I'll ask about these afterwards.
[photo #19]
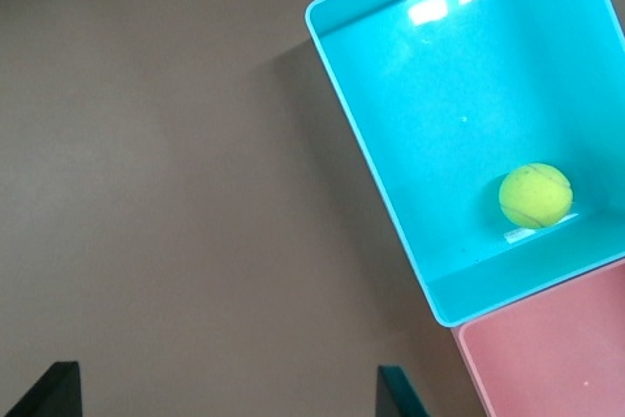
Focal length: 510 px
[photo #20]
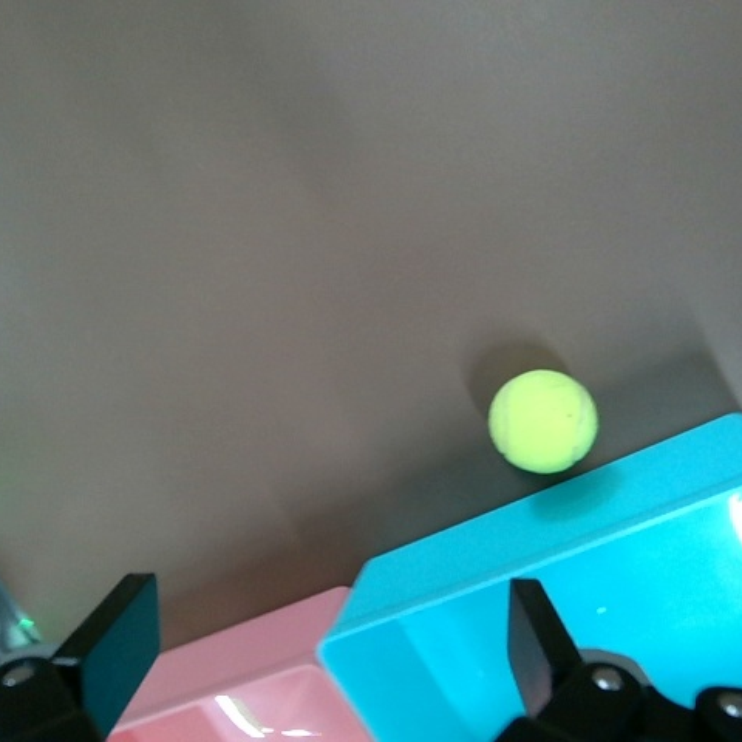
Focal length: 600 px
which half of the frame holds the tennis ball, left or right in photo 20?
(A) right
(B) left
A
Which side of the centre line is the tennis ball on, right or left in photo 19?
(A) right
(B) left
A
